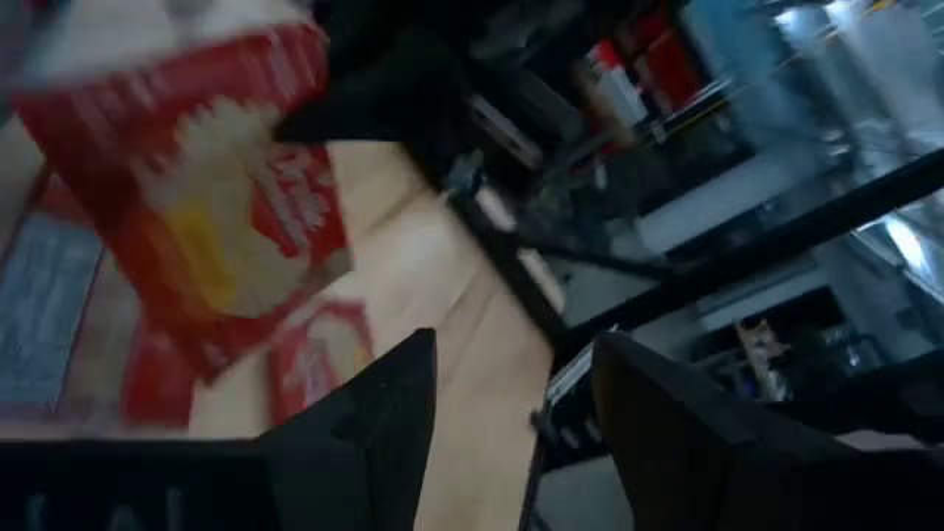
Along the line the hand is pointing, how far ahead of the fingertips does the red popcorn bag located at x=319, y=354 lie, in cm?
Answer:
About 23.5 centimetres.
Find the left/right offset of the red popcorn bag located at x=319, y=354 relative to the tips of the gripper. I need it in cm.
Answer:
Approximately 13.4 centimetres left.
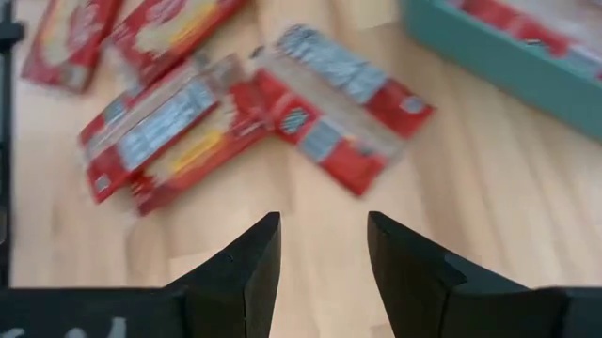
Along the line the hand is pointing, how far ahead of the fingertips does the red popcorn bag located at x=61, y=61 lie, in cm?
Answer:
About 28.5 centimetres.
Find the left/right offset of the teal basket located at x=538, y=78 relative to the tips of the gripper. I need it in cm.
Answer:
Approximately 16.0 centimetres right.
